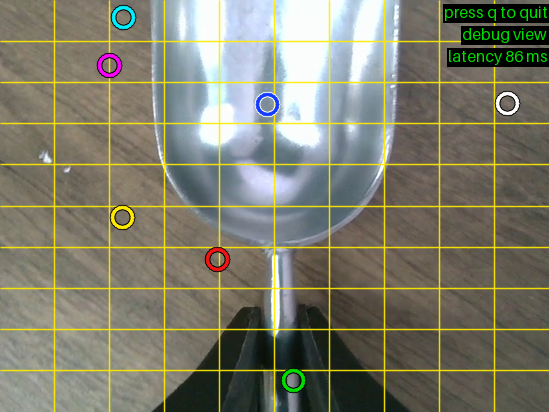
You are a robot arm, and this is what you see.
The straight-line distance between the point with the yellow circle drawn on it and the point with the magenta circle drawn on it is 0.063 metres.
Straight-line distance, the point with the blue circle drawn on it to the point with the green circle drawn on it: 0.082 metres.
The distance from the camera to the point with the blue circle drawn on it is 0.111 metres.
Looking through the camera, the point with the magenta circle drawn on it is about 0.129 metres away.
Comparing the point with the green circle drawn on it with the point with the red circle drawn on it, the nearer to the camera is the point with the green circle drawn on it.
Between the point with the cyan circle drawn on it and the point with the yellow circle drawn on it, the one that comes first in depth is the point with the yellow circle drawn on it.
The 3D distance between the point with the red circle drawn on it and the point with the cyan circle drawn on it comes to 0.108 metres.
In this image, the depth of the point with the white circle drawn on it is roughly 0.126 metres.
